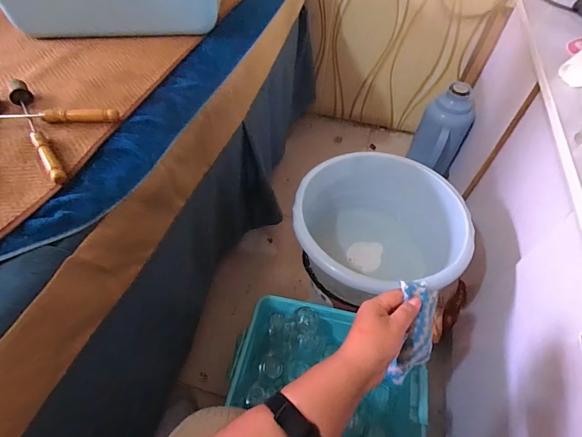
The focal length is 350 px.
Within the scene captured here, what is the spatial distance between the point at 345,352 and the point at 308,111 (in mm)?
1207

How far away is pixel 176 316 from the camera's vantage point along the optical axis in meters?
0.725

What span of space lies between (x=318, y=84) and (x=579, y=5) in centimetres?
78.8

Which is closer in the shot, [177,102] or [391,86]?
[177,102]

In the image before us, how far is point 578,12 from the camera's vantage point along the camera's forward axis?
2.920 ft

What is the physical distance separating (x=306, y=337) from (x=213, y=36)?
2.124ft

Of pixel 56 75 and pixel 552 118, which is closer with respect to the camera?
pixel 56 75

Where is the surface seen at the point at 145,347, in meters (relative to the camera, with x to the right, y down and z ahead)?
(-0.266, 0.235, 0.639)

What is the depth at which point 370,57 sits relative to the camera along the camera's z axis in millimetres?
1310

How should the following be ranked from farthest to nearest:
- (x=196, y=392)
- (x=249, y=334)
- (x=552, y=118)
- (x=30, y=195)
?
(x=196, y=392) → (x=249, y=334) → (x=552, y=118) → (x=30, y=195)

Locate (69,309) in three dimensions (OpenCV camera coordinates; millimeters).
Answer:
(-265, 109, 415)

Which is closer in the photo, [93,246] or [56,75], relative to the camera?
[93,246]

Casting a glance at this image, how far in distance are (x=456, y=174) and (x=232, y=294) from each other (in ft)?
2.677

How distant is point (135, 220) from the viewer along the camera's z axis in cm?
49.2

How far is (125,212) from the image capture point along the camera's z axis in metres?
0.472

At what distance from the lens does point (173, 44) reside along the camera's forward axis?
64.7 cm

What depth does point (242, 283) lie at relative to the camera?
102.3 centimetres

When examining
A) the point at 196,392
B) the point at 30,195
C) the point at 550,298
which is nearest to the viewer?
the point at 30,195

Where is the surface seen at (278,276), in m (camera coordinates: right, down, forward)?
(-0.037, 0.176, 1.062)

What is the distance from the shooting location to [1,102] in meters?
0.509

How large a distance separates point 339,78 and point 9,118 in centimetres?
114.0

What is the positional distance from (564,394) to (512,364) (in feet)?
0.413

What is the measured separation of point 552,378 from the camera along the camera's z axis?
50.8 cm
